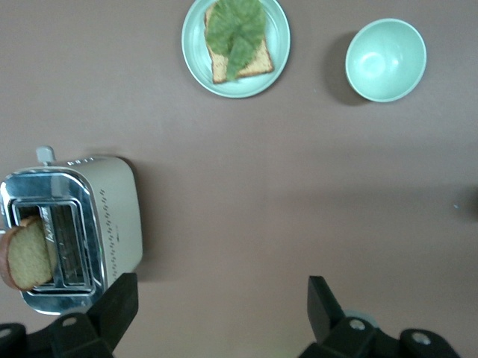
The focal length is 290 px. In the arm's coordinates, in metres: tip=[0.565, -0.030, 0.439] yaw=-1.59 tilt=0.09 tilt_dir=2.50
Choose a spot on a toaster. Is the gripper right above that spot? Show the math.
Toaster: pixel (84, 198)
Spot straight below the gripper: (247, 178)
Offset right in the picture: about -0.245 m
Offset up in the picture: about -0.002 m
Picture right, in the arm's axes = (cos(yaw), sin(yaw)) = (cos(-1.59), sin(-1.59)) = (-0.019, -1.000)
Picture up, in the arm's axes = (-sin(yaw), cos(yaw)) = (1.000, -0.019)
Move = offset right * picture right + offset up * picture up = -0.245 * (-0.019, -1.000) + (-0.002) * (1.000, -0.019) = (0.003, 0.245) m
New position = tip + move = (0.565, -0.030) + (0.003, 0.245) = (0.568, 0.215) m
Distance to move = sqrt(0.003^2 + 0.245^2) = 0.245 m
Lined up (within 0.02 m)? 0.245 >= 0.02, so no
